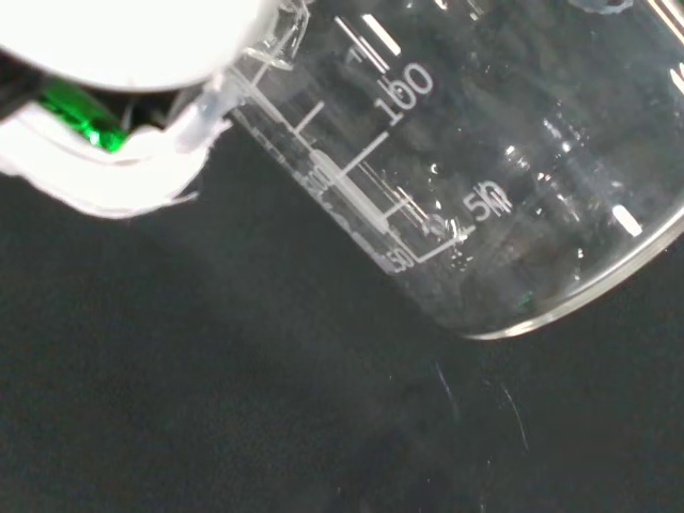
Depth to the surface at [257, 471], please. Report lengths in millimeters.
From the lens, the surface at [257, 471] is about 249 millimeters away.
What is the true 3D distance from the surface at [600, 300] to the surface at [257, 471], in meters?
The segment joining the surface at [600, 300] and the surface at [257, 471] has a length of 0.197 meters.
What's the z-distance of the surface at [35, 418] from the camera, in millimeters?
From where the picture was taken, the surface at [35, 418] is about 220 millimeters away.
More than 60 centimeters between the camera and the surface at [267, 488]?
No.
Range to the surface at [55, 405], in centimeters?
The surface at [55, 405] has a depth from the camera of 22.3 centimeters.
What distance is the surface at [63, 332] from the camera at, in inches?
The depth of the surface at [63, 332] is 9.0 inches.
